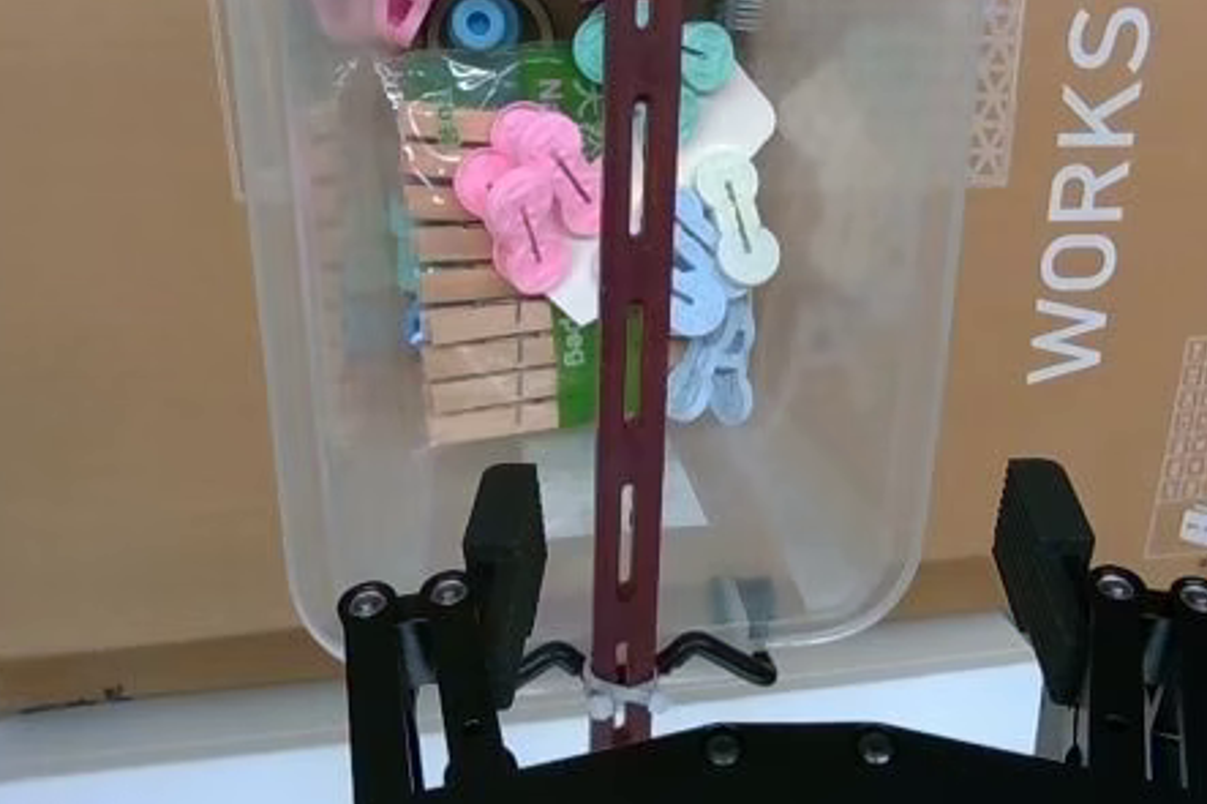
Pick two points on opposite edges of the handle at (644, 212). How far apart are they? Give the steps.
True size ≈ 1.8 cm
Opposite edges: (601, 211), (675, 213)
Apparent size = √((675 − 601)² + (213 − 211)²) = 74 px
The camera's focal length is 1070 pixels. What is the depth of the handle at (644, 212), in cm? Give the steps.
Distance = focal length × true size ÷ apparent size = 1070 × 1.8 ÷ 74 = 26.0 cm
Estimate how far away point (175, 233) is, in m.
0.415
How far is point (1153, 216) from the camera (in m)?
0.490
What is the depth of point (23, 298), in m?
0.411
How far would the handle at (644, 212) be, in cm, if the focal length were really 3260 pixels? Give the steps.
Distance = focal length × true size ÷ apparent size = 3260 × 1.8 ÷ 74 = 79.3 cm
